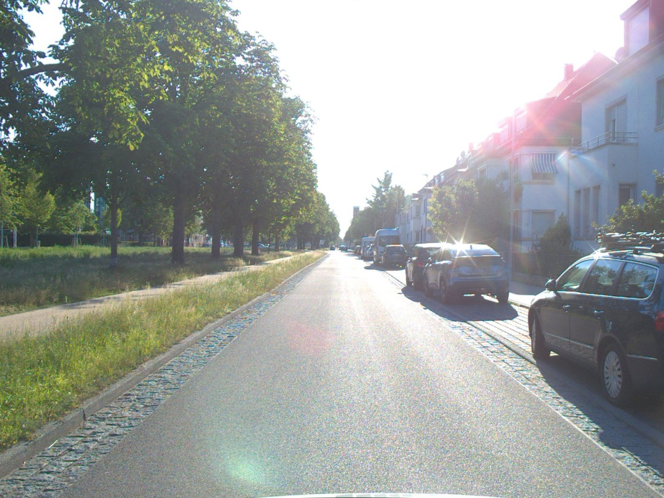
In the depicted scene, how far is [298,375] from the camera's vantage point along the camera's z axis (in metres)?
7.88

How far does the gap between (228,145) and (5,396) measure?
29.3 m

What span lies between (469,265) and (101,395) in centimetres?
1233

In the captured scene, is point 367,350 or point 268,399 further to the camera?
point 367,350

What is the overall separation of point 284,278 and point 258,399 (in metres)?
21.2

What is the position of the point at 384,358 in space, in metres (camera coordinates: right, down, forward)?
(0.71, 1.41, 9.06)

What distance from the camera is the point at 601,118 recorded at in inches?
1021

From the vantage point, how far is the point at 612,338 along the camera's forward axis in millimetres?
6683

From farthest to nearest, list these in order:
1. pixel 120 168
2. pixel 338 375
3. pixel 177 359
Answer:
pixel 120 168
pixel 177 359
pixel 338 375

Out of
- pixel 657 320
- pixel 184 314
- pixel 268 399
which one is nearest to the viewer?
pixel 657 320

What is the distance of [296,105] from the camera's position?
44.2 meters

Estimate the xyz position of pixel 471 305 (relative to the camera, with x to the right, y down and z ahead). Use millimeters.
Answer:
(3618, 1399, 17303)

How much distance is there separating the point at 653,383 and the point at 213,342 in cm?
684

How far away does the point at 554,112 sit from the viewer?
3798cm

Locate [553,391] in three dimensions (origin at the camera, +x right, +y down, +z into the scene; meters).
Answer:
(2.43, 1.49, 7.27)

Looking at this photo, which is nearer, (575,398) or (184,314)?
(575,398)

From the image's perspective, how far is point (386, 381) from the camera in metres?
7.68

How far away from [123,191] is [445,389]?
20.2 meters

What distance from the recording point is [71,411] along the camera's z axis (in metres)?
5.99

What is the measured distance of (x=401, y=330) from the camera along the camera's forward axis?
11953 millimetres

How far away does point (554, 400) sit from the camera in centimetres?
693

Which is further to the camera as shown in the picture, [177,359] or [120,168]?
[120,168]

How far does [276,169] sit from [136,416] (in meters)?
34.3
